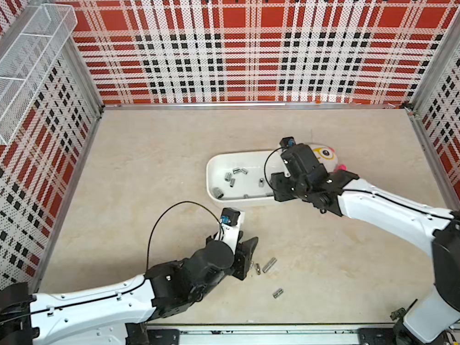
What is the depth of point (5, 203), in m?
0.798
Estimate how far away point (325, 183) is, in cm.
64.7
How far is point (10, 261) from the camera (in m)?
0.808
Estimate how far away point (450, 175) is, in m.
1.089
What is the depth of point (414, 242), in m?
0.509
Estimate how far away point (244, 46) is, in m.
1.105
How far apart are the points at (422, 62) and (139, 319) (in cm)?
111.9
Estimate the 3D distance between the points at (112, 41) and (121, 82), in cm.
17.7
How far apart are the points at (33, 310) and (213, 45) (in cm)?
85.7
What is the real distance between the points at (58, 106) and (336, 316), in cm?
98.0
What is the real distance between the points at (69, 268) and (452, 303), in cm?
85.9
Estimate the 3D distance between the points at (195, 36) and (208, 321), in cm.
80.6
